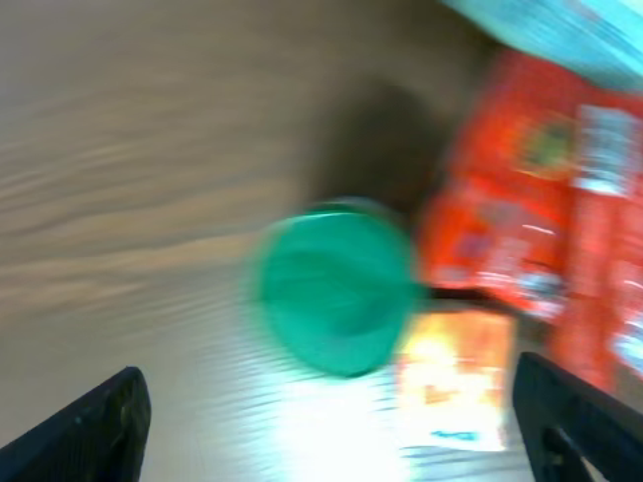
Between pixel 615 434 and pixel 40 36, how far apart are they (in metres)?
0.311

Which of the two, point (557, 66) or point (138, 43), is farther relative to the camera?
point (138, 43)

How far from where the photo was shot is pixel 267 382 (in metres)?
0.256

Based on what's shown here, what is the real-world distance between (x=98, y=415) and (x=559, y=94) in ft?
0.662

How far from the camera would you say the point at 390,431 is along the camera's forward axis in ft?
0.815

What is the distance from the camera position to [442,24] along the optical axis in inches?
8.35

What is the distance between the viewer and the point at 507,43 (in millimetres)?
196

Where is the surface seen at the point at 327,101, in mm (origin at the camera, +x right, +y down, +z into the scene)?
(3, -73, 226)

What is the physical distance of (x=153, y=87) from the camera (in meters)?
0.240

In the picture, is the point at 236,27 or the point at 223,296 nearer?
the point at 236,27

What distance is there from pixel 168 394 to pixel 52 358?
0.267 feet

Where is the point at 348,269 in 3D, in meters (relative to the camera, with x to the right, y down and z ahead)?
(0.010, 0.010, 0.154)

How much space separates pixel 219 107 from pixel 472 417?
20.6 cm

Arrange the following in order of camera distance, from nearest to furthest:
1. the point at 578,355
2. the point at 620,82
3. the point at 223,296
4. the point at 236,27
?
the point at 620,82, the point at 578,355, the point at 236,27, the point at 223,296

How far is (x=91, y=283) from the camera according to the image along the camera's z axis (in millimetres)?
265

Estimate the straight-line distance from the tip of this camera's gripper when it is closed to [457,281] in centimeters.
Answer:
12.5

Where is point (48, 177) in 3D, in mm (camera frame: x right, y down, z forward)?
(-164, -38, 259)

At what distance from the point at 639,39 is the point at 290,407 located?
24.8 centimetres

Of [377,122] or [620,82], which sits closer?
[620,82]

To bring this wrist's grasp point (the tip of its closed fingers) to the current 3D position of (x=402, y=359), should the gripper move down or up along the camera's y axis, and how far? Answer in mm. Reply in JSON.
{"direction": "down", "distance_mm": 23}

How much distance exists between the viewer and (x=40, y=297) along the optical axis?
273mm

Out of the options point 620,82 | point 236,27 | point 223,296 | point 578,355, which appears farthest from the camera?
point 223,296

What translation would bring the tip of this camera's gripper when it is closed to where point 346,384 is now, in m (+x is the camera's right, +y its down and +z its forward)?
(0.015, 0.048, 0.153)

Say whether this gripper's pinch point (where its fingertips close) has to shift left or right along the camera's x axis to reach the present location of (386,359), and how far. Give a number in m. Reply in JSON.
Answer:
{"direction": "right", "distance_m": 0.024}

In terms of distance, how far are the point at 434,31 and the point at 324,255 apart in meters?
0.135

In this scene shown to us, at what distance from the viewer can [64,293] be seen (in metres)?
0.269

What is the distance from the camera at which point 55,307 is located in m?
0.272
